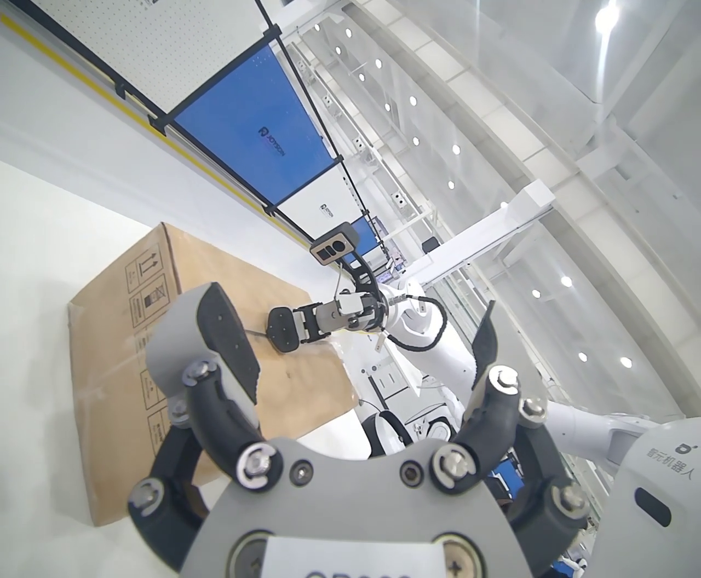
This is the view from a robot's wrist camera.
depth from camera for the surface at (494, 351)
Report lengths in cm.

8.9 cm

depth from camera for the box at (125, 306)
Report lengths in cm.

24.5 cm

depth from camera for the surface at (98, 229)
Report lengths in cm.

36.9 cm

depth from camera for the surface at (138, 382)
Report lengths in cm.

21.6 cm

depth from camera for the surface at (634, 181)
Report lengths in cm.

631.1 cm

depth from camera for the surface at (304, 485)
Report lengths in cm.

5.7 cm

